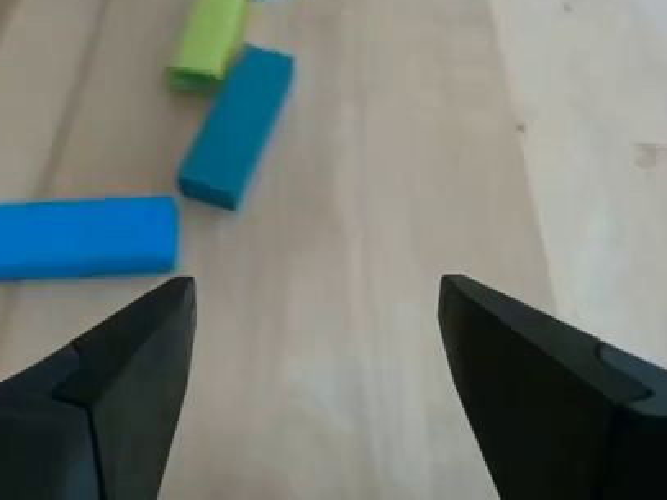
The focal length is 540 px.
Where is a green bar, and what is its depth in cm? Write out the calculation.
Location: (208, 22)
Endpoints: (186, 16), (242, 35)
Size in the image = √((242 - 186)² + (35 - 16)²) = 59 px
Real size ≈ 2.6 cm
Distance = focal length × real size / size in the image = 540 × 2.6 / 59 = 23.8 cm
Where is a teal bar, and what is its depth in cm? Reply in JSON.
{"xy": [235, 123], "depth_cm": 20.7}
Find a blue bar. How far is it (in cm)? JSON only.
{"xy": [66, 238], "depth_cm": 18.0}
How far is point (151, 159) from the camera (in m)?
0.215
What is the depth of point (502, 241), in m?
0.195
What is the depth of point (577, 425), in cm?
6.5
